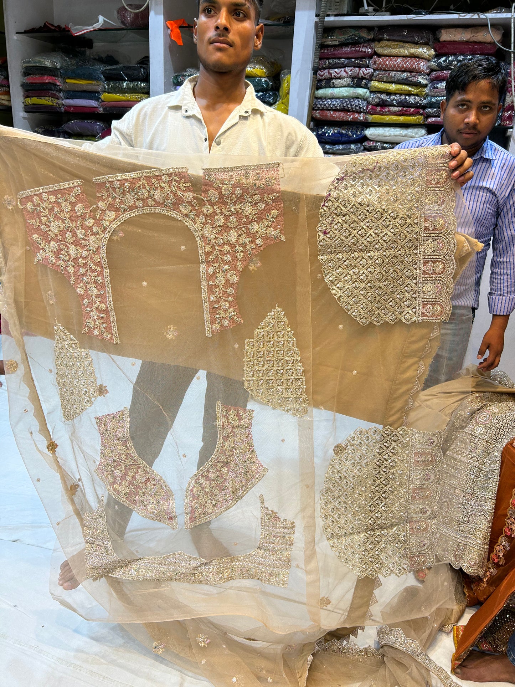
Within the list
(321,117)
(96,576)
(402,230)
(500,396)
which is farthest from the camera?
(321,117)

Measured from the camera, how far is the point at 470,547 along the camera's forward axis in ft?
4.55

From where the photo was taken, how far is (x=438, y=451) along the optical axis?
4.01ft

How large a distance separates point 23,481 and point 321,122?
95.5 inches

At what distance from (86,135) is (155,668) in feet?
10.2

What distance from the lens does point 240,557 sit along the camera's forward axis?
1299 millimetres

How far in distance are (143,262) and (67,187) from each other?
0.74ft

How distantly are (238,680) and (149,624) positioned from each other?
267 mm

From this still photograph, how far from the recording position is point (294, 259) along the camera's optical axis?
115cm

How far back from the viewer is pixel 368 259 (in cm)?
111

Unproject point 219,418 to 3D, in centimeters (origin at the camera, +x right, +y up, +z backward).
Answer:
(-9, -18, -124)

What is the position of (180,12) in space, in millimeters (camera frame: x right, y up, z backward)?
(-448, 1926, -3035)

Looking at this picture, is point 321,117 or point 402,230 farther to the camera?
point 321,117

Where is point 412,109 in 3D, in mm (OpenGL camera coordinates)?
(829, 1252, -2797)

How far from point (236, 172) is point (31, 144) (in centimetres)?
45

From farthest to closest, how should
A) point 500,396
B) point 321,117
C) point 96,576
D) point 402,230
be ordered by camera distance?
1. point 321,117
2. point 500,396
3. point 96,576
4. point 402,230

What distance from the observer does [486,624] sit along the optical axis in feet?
4.28

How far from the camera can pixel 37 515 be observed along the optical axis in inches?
74.1

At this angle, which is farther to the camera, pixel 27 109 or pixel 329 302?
pixel 27 109

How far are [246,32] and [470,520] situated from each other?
1409 mm

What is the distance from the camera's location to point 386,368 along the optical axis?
46.1 inches

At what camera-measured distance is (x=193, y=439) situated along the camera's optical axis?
1.27 m

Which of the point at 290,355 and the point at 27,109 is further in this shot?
the point at 27,109
